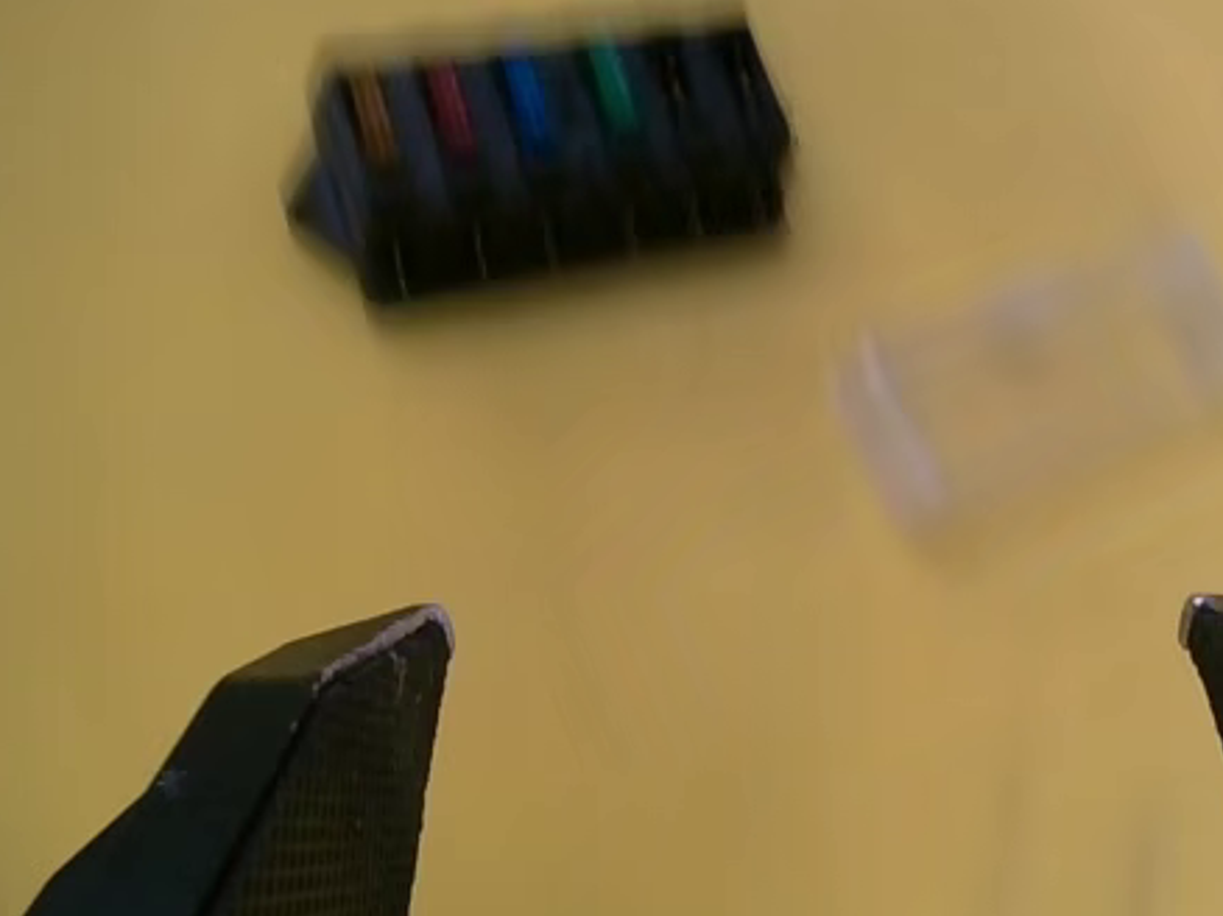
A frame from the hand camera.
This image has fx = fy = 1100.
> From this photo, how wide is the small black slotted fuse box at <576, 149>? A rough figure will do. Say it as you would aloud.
Four centimetres
